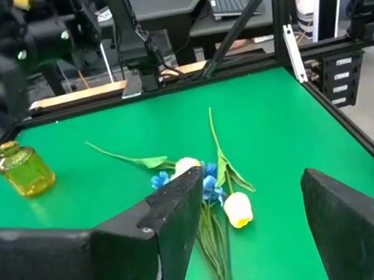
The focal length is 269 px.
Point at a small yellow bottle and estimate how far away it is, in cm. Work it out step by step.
Position in the image: (26, 172)
Opposite edges: (1, 144), (44, 190)
Apparent size = √((44 - 1)² + (190 - 144)²) = 63 px
Physical size ≈ 10.8 cm
Distance = focal length × physical size / apparent size = 269 × 10.8 / 63 = 46.1 cm
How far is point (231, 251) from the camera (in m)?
0.352
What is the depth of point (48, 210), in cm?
46.3
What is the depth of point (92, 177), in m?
0.511
